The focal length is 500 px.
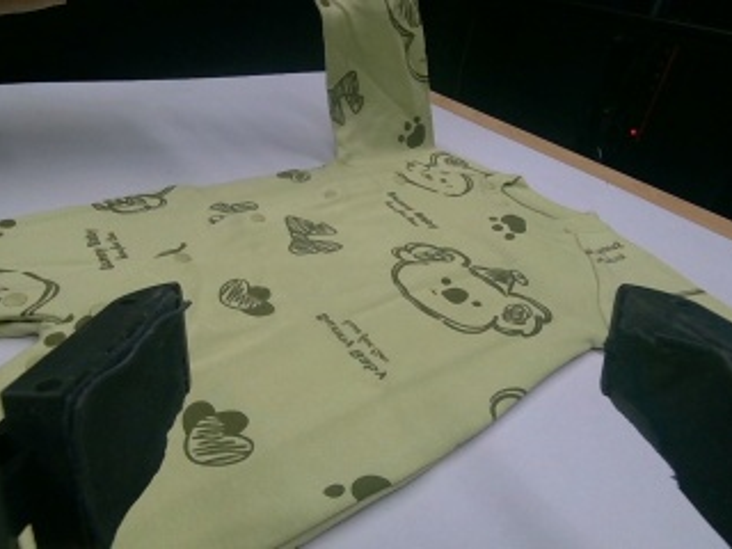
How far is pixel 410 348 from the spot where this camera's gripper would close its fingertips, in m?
0.128

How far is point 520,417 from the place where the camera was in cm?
21.1

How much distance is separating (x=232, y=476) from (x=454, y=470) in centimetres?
8.0

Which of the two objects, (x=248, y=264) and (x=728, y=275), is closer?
(x=248, y=264)

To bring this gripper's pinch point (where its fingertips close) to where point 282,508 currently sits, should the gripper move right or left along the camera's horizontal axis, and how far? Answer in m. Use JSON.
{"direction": "left", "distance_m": 0.033}

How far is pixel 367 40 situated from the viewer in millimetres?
402

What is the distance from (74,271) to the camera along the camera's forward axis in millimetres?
249

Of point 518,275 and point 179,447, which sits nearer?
point 179,447

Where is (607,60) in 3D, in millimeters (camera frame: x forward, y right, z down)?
(1612, 775, -688)

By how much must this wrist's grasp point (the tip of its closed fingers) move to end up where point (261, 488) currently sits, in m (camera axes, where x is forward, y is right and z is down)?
(0.056, -0.041, 0.066)

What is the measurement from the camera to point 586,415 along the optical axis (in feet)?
0.712

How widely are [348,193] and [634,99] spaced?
1911 millimetres

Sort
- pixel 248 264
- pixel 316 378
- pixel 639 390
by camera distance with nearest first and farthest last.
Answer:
pixel 639 390, pixel 316 378, pixel 248 264

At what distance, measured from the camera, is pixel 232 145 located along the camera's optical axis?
1.391 ft

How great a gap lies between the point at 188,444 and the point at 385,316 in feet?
0.371

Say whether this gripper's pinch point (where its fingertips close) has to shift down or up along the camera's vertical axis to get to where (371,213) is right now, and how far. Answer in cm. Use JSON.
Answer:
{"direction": "up", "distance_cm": 4.8}

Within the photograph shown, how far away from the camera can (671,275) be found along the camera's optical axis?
12.81 inches

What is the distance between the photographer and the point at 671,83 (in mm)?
1780

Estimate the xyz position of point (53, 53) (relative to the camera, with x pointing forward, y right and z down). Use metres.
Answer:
(0.522, -0.337, -0.238)

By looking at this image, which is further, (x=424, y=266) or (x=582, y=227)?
(x=582, y=227)

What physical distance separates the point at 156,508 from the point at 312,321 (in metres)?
0.109

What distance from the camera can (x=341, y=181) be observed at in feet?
1.236

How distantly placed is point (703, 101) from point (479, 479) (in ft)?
6.220

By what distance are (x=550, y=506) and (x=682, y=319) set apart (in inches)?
4.89

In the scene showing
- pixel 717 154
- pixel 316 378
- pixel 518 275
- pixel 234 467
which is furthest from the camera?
pixel 717 154

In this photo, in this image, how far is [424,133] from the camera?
17.51 inches

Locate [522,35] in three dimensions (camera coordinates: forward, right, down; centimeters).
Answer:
(159.0, 49.8, -76.1)
